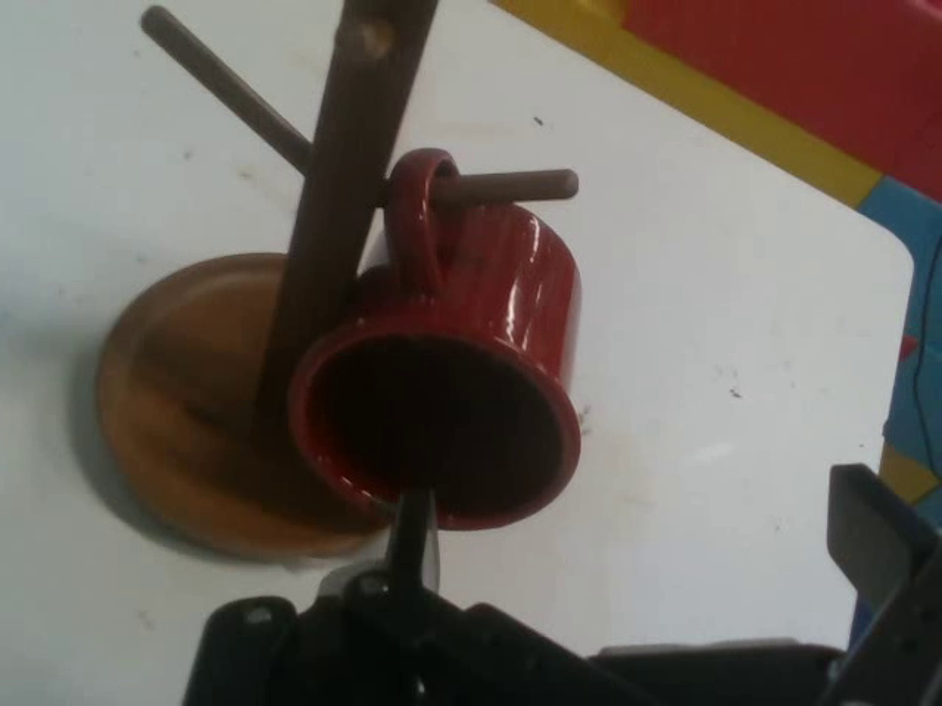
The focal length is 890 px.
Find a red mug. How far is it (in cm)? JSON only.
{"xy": [436, 386], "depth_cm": 37.5}
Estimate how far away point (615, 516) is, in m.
0.410
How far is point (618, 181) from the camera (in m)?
0.565
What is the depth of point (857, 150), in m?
0.848
